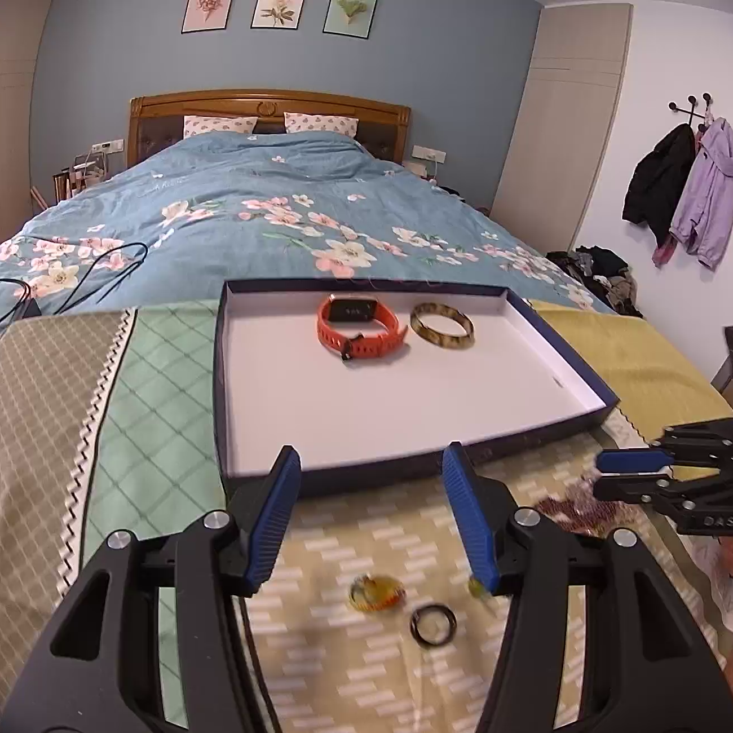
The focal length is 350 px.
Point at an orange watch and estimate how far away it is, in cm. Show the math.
Position in the image: (334, 309)
Edge pixels: (317, 326), (405, 334)
Span in the image = √((405 - 317)² + (334 - 326)²) = 88 px
Real span ≈ 6.8 cm
Depth = focal length × real span / span in the image = 350 × 6.8 / 88 = 27.0 cm
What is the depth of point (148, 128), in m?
1.400
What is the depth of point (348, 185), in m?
1.194
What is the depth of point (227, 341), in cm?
24.6
